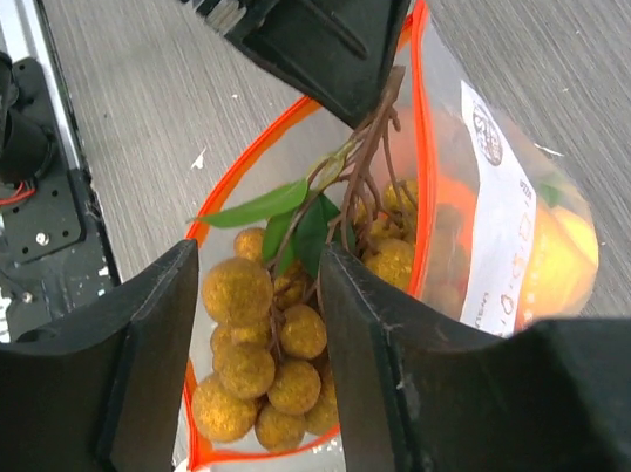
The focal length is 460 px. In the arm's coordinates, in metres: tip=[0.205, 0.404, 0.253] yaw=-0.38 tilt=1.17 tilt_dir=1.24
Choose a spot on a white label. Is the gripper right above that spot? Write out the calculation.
White label: pixel (507, 197)
Where the gripper would land: (298, 300)
Offset right in the picture ≈ 0.096 m
Offset up in the picture ≈ 0.027 m
Picture right, in the arm's axes = (cos(yaw), sin(yaw)) = (cos(-0.38), sin(-0.38)) = (0.929, -0.371)
Picture up, in the arm's axes = (-sin(yaw), cos(yaw)) = (0.371, 0.929)
Move = offset right × picture right + offset up × picture up = 0.096 × (0.929, -0.371) + 0.027 × (0.371, 0.929) = (0.099, -0.011) m
Target = tip + move = (0.205, 0.404) + (0.099, -0.011) = (0.304, 0.393) m
Length of the move = √(0.099² + (-0.011)²) = 0.100 m
Lined up (within 0.02 m)? 0.100 ≥ 0.02, so no
